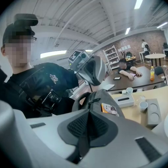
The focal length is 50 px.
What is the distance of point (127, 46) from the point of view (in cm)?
241.1

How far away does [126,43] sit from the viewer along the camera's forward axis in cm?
233.4

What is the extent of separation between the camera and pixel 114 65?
3571mm

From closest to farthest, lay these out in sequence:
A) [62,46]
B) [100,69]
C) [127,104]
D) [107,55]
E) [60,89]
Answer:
[100,69] → [60,89] → [127,104] → [62,46] → [107,55]

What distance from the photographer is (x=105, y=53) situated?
3538 mm

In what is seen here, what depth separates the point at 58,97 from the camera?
23.1 cm

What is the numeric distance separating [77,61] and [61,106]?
0.746 feet

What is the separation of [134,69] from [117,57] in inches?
135.00

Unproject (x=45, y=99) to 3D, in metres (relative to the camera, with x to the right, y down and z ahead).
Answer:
(-0.169, 0.068, 0.184)

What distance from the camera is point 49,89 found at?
0.716 feet

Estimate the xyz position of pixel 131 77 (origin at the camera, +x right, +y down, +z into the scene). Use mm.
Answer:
(907, -122, 688)

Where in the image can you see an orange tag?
(109, 108)

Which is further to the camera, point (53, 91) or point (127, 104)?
point (127, 104)

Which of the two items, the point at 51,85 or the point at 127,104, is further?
the point at 127,104

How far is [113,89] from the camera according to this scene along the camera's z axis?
747 mm

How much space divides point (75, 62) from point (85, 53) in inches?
2.32

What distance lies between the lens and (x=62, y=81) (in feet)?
1.050

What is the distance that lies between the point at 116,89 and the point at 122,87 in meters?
0.104
